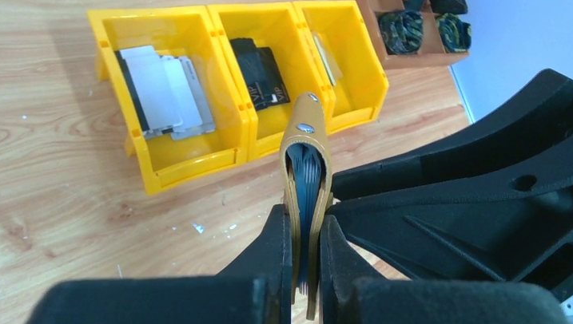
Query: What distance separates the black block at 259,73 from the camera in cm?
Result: 48.3 centimeters
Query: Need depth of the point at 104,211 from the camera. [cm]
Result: 37.5 centimeters
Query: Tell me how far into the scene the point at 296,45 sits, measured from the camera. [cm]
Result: 46.3 centimeters
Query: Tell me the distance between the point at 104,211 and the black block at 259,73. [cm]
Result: 25.7 centimeters
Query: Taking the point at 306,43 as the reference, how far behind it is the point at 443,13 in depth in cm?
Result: 21.3 centimeters
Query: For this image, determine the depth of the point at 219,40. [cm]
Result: 39.6 centimeters
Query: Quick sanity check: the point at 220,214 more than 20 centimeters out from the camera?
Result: yes
